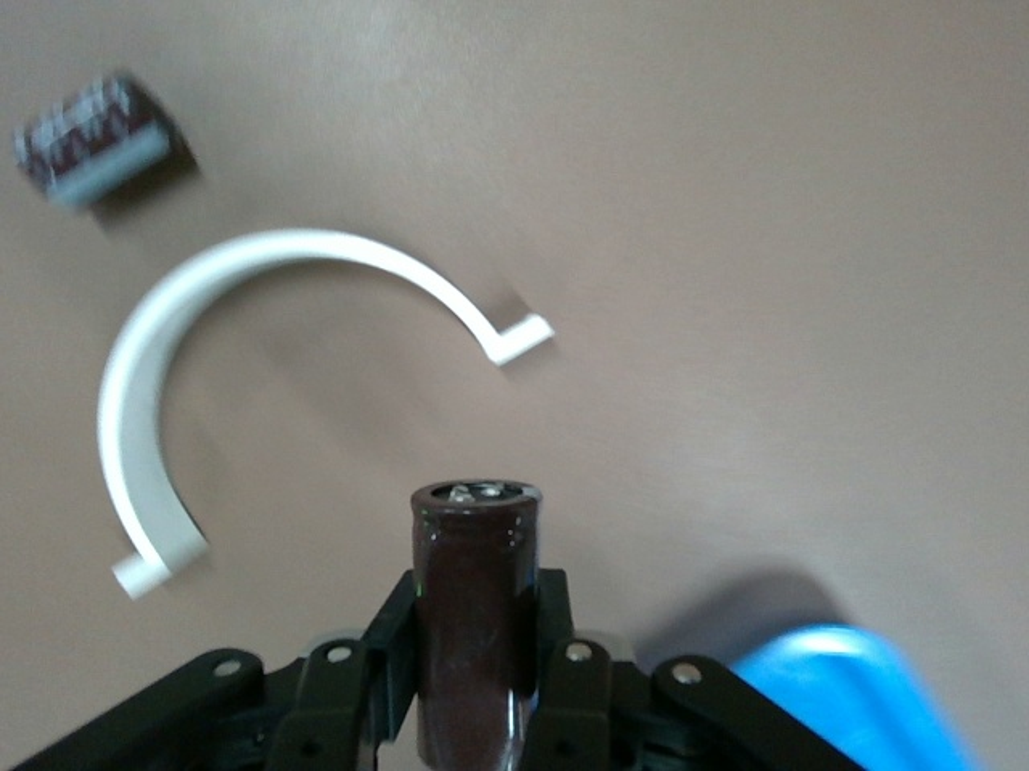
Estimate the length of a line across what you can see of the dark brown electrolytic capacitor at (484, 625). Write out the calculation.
Physical size: about 2.4 cm
Edges: (420, 625), (534, 625)
Size in the image = 534 - 420 = 114 px
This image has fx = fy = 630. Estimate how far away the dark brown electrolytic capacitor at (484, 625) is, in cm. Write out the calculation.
Depth = focal length * physical size / size in the image = 630 * 2.4 / 114 = 13.3 cm
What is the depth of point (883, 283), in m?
0.257
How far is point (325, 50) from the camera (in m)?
0.236
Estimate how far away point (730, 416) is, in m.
0.265
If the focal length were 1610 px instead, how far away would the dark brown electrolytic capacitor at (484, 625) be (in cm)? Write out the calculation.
Depth = focal length * physical size / size in the image = 1610 * 2.4 / 114 = 33.9 cm
